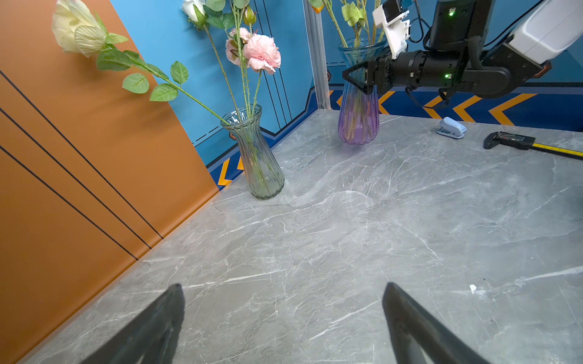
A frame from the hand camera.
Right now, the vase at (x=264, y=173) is 44.0 cm from the gripper tips.
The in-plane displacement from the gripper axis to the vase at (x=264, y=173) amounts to 5.5 cm to the left and 13.9 cm down.
